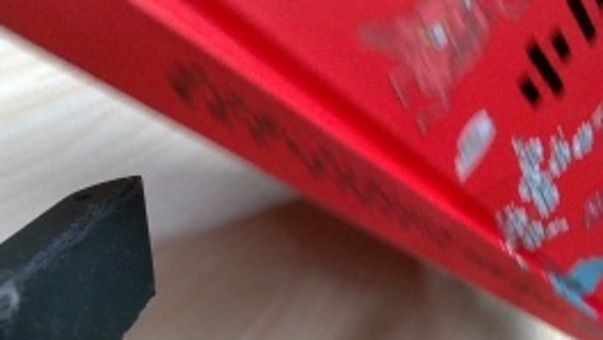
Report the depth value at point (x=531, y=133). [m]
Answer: Maybe 0.114 metres.
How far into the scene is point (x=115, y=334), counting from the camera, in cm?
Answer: I'd say 7.5 centimetres.
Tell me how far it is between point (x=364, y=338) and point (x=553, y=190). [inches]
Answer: Straight line: 4.9 inches.
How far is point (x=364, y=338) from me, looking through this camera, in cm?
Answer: 22.4 centimetres.
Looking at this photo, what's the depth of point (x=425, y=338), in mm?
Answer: Around 232 millimetres.
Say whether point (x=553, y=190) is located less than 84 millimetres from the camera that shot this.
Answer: no
